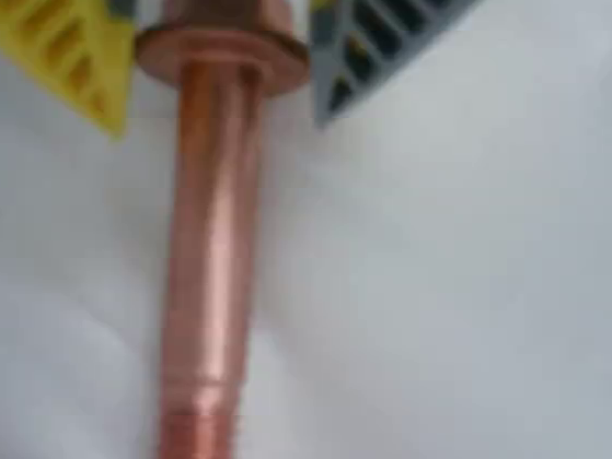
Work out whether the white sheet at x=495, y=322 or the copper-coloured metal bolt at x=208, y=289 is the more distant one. white sheet
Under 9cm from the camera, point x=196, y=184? No
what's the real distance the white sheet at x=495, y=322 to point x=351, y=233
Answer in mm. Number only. 56
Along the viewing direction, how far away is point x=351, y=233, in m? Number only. 0.158
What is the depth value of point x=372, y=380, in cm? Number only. 16.3
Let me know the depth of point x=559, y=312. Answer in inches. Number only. 6.5
